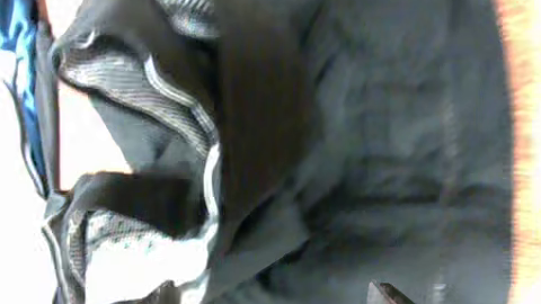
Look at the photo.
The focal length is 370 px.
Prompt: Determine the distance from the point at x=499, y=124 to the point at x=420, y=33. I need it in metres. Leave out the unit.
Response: 0.061

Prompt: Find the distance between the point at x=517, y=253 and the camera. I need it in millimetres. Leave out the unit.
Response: 169

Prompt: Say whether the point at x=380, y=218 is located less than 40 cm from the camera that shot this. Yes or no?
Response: Yes

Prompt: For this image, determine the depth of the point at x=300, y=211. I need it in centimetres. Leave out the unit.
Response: 23.7

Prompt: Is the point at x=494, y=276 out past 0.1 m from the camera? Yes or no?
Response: Yes

